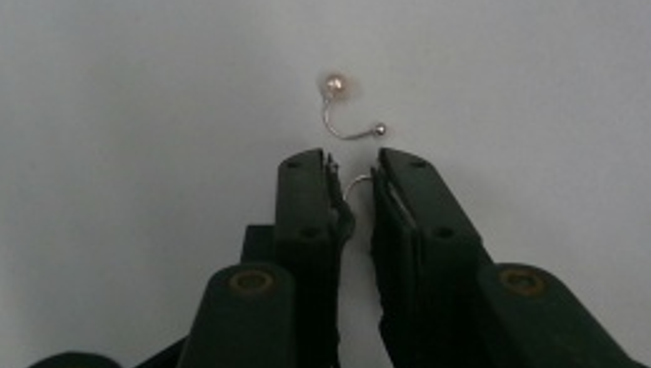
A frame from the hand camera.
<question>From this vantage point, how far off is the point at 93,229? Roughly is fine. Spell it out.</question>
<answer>Five inches</answer>
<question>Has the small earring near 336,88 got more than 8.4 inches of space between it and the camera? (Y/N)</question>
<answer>N</answer>
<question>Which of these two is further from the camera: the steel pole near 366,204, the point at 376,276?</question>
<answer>Not in the image</answer>
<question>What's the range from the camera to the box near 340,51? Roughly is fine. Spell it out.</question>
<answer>Box not visible</answer>
